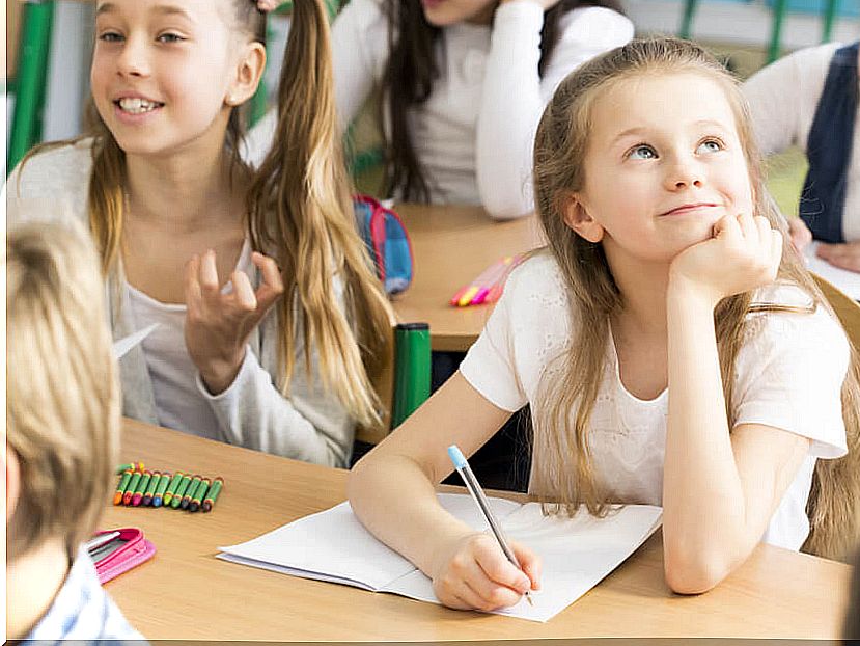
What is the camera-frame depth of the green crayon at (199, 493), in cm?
184.3
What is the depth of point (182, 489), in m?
1.850
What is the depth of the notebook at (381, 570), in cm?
175.1
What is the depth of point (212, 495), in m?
1.850
